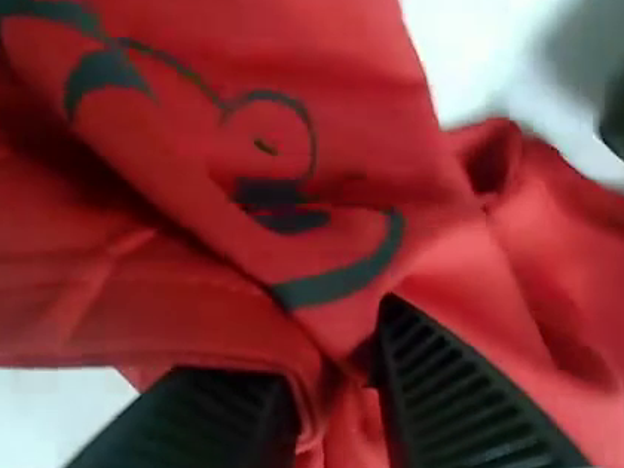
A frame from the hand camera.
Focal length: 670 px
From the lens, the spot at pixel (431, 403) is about 0.099 m away.
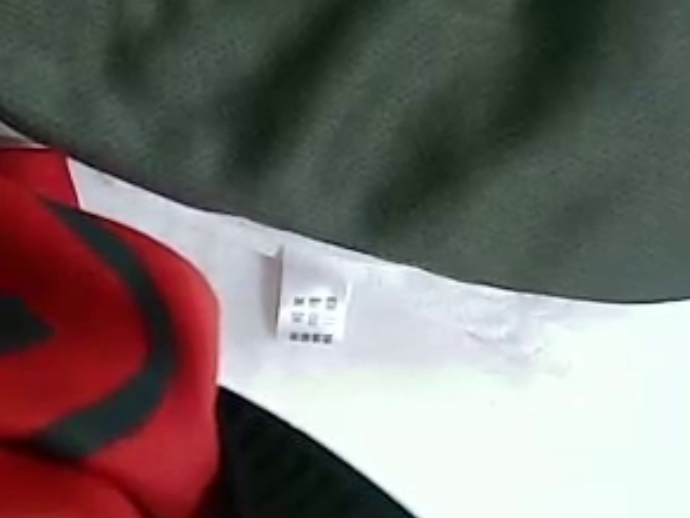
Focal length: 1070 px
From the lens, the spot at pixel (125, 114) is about 0.156 m away.
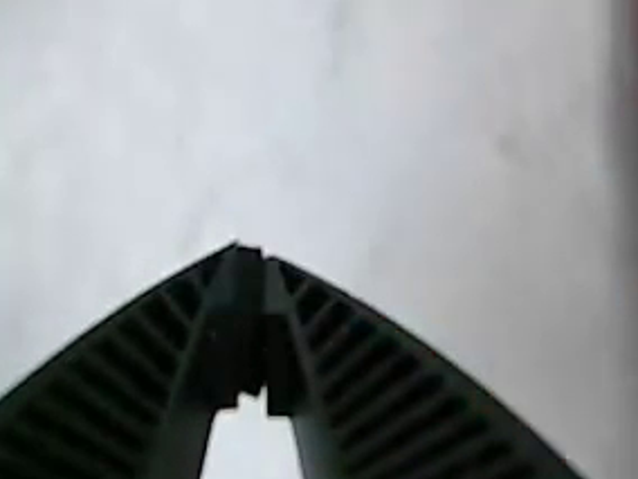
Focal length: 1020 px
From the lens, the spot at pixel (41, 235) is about 0.188 m away.
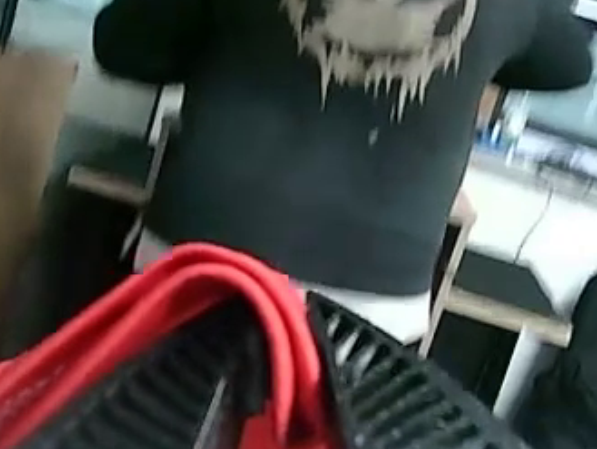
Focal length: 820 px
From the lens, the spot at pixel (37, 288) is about 1.762 m away.
